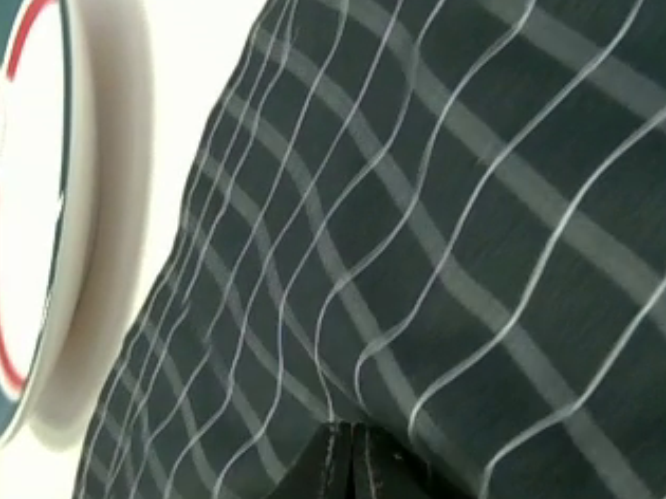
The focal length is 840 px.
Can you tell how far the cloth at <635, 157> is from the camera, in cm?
10.9 cm
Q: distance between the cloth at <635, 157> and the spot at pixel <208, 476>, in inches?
4.9 in
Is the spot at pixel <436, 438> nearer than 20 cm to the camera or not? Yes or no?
yes
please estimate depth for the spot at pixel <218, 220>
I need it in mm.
206 mm
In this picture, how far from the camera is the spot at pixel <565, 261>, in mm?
115 mm
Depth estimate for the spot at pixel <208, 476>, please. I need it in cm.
19.1 cm
